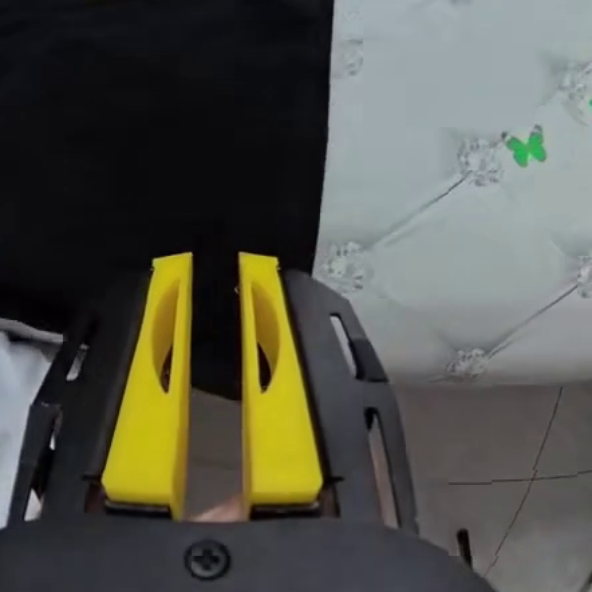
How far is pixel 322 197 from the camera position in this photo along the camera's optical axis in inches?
12.37

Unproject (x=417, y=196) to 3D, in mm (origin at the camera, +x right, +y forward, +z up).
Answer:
(106, 313, 82)

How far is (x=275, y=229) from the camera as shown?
313mm

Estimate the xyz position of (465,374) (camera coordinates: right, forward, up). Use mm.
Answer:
(163, 344, -74)

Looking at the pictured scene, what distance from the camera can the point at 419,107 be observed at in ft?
0.998

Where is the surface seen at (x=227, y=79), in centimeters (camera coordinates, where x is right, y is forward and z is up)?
(-5.4, 30.2, 19.7)

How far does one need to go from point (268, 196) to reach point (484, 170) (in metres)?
0.195

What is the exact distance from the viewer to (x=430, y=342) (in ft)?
1.089

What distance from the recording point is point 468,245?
1.040 ft

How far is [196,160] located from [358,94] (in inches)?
6.13

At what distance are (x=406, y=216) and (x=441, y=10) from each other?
0.207 metres

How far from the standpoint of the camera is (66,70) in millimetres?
298

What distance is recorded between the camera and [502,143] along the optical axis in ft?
1.009

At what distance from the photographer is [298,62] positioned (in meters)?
0.301

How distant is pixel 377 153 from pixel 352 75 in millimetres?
74

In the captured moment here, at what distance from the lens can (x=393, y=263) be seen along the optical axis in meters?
0.319

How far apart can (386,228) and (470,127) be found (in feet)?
0.404
